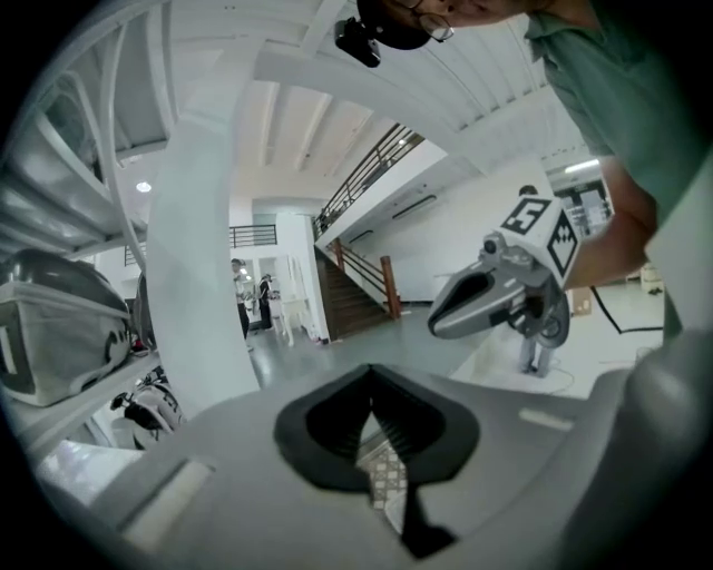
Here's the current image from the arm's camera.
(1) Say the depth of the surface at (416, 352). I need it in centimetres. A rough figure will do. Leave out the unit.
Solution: 164
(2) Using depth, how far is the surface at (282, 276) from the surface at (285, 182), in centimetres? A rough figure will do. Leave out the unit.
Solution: 313
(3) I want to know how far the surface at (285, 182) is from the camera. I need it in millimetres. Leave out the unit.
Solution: 4569
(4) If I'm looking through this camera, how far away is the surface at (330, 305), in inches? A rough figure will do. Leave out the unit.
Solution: 99
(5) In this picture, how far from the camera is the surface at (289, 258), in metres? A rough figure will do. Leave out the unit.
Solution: 3.24
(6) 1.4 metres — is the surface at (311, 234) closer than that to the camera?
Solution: No.
